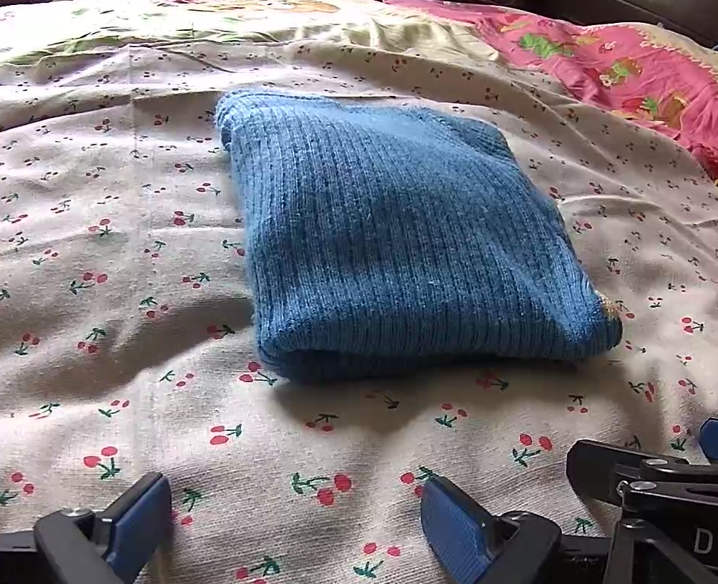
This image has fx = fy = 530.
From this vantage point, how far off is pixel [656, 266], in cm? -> 32.0 cm
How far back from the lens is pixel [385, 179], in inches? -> 9.3 in
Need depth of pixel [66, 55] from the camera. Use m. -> 0.472 m
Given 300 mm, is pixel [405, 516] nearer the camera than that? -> Yes
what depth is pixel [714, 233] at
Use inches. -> 16.6 in
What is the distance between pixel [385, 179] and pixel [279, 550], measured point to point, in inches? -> 6.4 in
